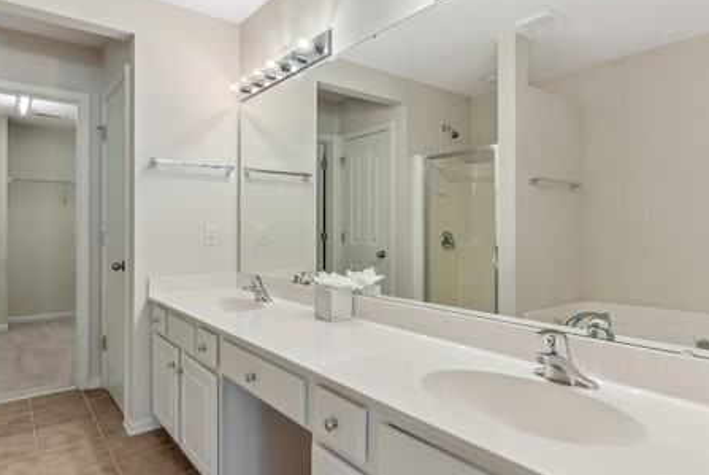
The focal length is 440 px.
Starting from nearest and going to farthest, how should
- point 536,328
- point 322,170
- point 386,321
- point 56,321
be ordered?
point 536,328 → point 386,321 → point 322,170 → point 56,321

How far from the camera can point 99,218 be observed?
2.95 meters

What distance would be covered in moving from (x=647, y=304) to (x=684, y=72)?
54 centimetres

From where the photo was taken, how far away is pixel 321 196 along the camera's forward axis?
6.73 feet

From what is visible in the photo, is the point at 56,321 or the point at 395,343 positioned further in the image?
the point at 56,321

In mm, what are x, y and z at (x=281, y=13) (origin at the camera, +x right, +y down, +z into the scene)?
(-406, -1217, 2313)

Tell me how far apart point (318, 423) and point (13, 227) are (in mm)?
5381

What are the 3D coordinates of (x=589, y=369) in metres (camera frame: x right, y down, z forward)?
(0.57, 0.32, 1.15)

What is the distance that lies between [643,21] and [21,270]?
6.01 m

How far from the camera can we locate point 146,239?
232 centimetres

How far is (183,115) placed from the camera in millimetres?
2435

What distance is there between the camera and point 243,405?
67.5 inches

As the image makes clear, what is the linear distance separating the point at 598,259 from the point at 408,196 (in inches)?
26.4

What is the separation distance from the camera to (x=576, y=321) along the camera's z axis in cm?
123

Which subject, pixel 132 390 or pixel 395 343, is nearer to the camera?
pixel 395 343

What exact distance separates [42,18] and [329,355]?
7.52ft

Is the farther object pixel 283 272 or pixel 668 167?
pixel 283 272

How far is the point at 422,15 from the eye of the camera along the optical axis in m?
1.58

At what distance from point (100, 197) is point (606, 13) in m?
3.04

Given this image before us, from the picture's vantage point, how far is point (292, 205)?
7.46 feet

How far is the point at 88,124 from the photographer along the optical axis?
291 centimetres

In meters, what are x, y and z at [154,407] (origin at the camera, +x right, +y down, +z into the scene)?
(-1.10, 0.93, 2.30)

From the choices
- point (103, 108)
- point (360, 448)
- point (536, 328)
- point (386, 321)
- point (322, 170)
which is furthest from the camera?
point (103, 108)
